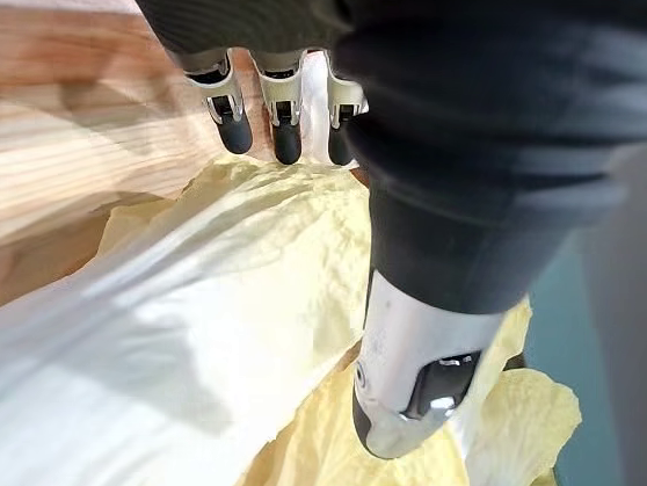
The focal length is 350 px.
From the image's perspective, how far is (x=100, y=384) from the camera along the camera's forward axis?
12.4 centimetres

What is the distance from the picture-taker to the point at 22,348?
0.379 ft

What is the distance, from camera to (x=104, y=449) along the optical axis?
4.52 inches

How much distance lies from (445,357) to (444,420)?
0.086 feet

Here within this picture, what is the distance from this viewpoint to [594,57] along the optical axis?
43mm

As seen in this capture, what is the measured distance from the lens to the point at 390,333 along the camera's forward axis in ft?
0.256

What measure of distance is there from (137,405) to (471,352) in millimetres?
117

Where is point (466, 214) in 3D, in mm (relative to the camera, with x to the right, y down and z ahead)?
(23, -5, 56)

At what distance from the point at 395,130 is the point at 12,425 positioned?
136 mm

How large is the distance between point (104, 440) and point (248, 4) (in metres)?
0.136

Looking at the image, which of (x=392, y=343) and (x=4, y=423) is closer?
(x=392, y=343)

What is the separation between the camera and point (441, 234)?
0.060m

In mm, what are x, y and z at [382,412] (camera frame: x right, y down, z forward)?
(15, 44, 91)

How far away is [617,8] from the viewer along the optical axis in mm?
41

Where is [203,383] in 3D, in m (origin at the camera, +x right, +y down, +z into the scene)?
(-0.050, 0.058, 0.144)

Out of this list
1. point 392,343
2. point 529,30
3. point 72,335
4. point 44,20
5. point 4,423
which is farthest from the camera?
point 44,20

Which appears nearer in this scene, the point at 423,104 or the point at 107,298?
the point at 423,104

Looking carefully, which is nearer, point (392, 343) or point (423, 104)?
point (423, 104)

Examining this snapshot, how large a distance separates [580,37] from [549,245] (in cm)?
3.2

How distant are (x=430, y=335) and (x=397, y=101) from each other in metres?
0.047

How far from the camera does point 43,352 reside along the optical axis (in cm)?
11.8

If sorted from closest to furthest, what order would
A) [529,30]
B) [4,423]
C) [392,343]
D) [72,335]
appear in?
[529,30]
[392,343]
[4,423]
[72,335]

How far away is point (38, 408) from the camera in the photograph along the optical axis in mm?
110
